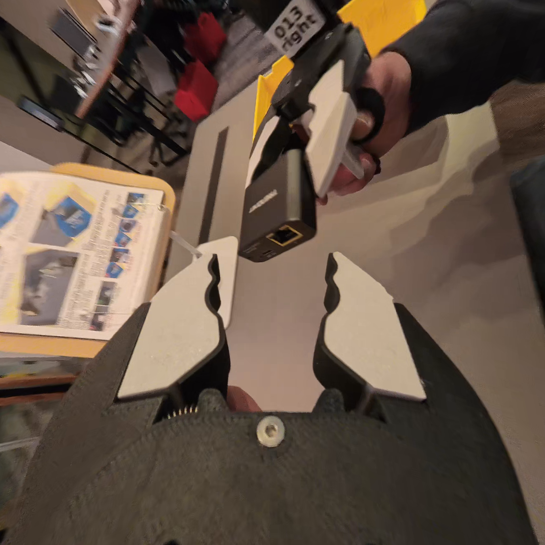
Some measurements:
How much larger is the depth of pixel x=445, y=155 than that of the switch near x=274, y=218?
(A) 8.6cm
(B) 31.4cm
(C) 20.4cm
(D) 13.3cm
(C) 20.4cm
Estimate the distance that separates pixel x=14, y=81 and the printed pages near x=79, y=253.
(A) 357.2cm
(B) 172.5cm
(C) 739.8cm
(C) 739.8cm
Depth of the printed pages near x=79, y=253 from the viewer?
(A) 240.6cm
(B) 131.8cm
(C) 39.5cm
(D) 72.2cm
(C) 39.5cm
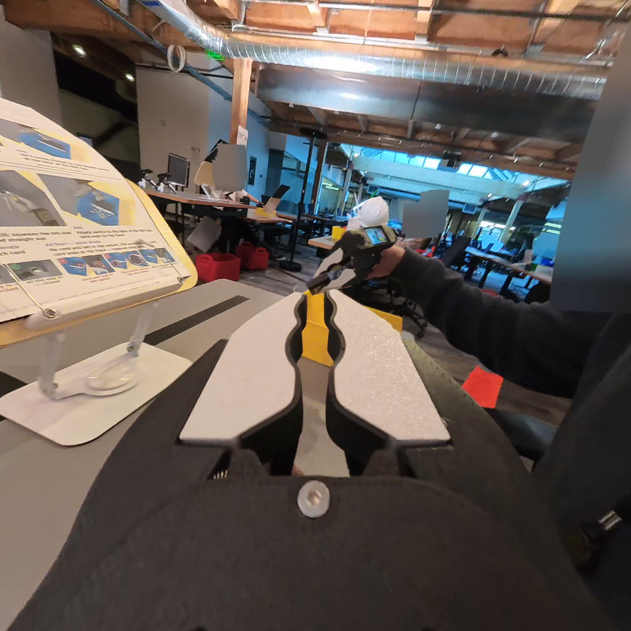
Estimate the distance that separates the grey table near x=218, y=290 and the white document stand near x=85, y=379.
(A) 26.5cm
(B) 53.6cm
(B) 53.6cm
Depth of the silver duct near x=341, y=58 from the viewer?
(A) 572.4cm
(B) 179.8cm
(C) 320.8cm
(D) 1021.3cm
(C) 320.8cm
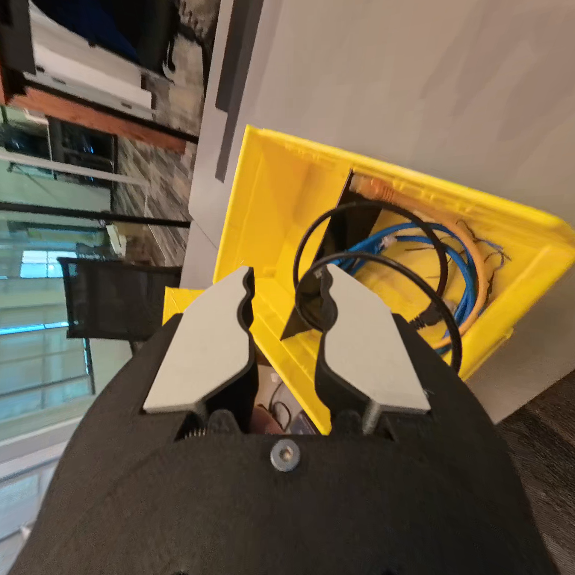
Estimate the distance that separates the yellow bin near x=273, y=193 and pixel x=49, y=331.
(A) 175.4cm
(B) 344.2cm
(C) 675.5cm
(C) 675.5cm
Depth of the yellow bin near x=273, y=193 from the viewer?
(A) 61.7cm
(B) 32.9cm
(B) 32.9cm
